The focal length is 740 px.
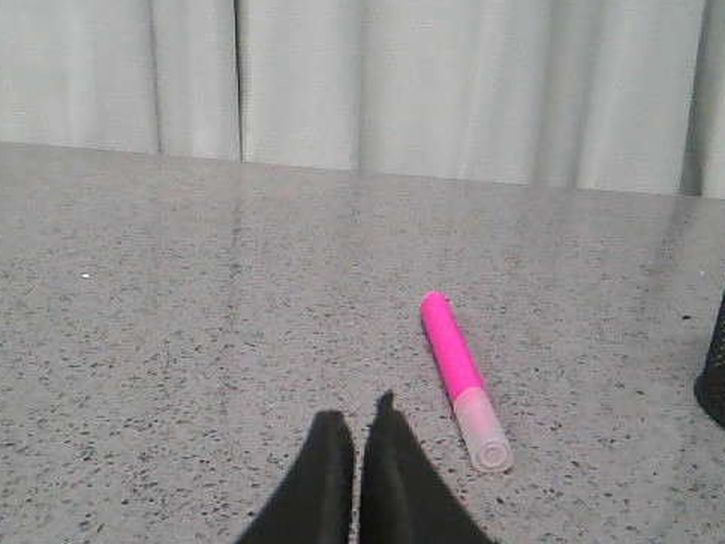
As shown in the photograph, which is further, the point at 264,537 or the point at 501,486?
the point at 501,486

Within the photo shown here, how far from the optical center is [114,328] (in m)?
0.35

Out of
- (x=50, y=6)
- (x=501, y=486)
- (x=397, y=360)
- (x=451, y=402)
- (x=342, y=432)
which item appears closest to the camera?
(x=342, y=432)

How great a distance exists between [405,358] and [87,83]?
1.408ft

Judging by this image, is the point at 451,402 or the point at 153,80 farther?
the point at 153,80

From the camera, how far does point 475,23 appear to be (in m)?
0.61

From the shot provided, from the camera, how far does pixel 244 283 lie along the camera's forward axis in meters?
0.41

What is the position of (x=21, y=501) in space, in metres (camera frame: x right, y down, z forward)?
(-0.109, 0.073, 0.241)

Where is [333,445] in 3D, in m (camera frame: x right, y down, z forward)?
(-0.004, 0.023, 0.098)

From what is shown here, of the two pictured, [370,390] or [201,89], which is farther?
[201,89]

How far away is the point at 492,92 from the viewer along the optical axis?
0.62 meters

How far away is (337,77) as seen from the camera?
62.6 cm

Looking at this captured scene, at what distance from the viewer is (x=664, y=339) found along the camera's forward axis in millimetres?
386

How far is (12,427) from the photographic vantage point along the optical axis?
0.28 meters

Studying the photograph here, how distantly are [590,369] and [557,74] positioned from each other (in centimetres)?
37.0

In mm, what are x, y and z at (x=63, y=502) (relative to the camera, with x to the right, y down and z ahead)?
(-96, 74, 241)

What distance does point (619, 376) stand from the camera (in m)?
0.34

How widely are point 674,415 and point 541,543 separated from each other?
0.11 metres

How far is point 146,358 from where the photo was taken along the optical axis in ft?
1.07

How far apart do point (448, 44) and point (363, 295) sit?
0.31m

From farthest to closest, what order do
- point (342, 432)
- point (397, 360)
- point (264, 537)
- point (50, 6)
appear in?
1. point (50, 6)
2. point (397, 360)
3. point (342, 432)
4. point (264, 537)

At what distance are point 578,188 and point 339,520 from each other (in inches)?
24.76

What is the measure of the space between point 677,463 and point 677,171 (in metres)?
0.45
